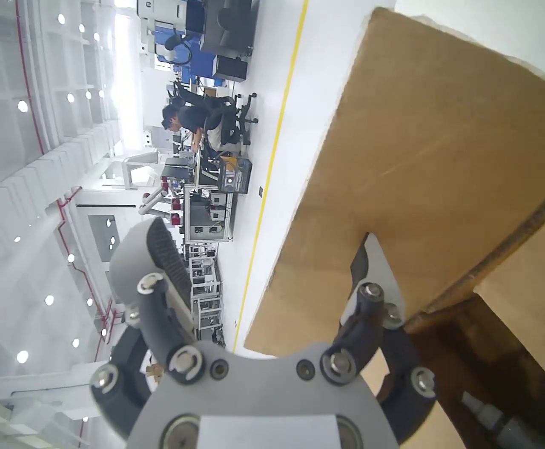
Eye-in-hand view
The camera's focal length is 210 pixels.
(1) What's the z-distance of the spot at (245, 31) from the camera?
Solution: 2.61m
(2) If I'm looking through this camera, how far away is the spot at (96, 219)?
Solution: 6.42m
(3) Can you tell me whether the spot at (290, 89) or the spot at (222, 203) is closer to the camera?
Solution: the spot at (290, 89)
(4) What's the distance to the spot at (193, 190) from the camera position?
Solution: 3.49m
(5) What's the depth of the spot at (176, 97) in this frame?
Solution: 2.35m
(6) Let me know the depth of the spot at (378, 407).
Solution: 0.05m
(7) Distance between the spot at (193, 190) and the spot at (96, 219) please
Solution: 5.19m
